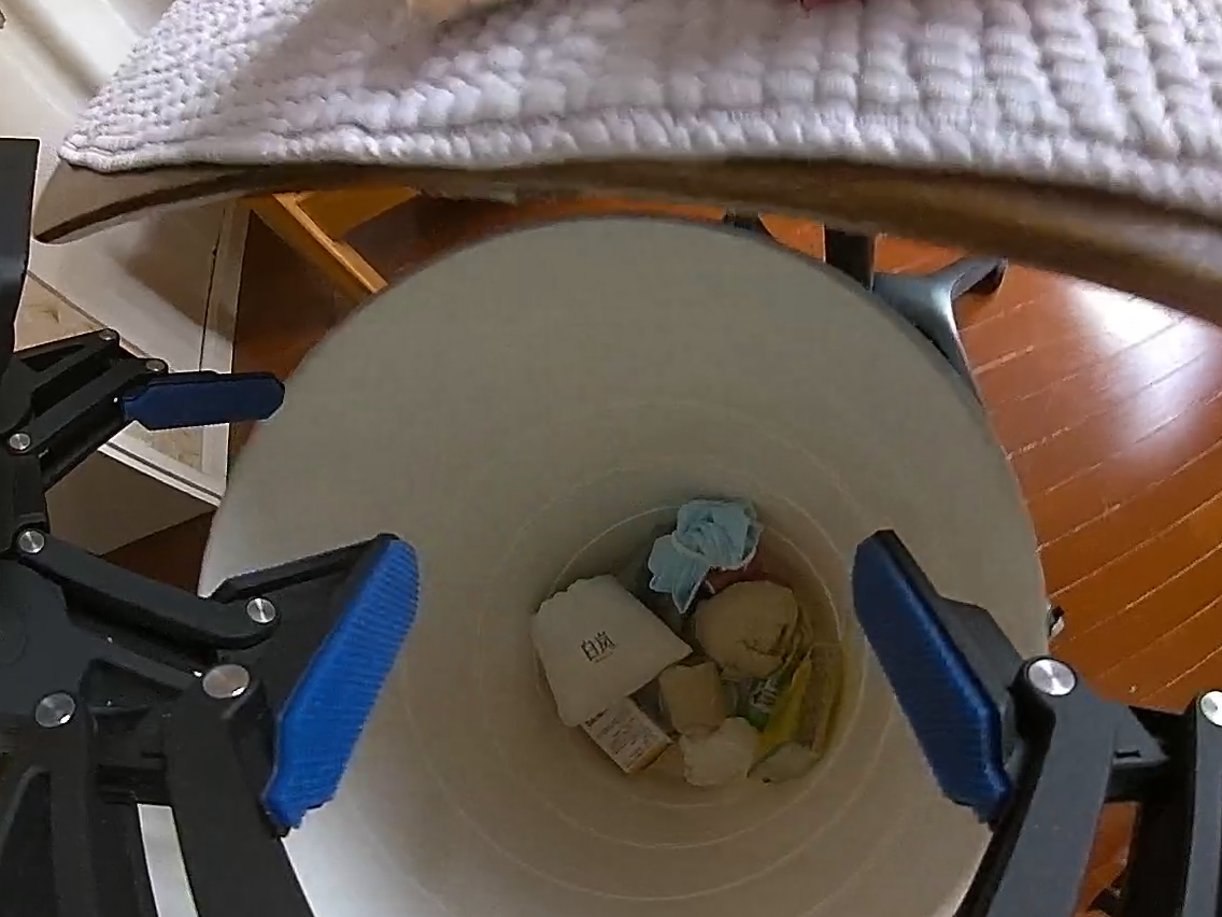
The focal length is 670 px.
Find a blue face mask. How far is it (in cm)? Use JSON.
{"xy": [701, 544], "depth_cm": 36.4}
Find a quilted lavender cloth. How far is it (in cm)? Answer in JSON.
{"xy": [887, 83], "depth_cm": 10.2}
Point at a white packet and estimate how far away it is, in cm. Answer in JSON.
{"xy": [605, 648], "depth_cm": 35.4}
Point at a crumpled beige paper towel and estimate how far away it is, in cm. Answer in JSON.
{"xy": [756, 619], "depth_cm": 35.2}
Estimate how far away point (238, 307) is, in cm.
141.8
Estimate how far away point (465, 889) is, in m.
0.198
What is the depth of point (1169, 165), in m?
0.081
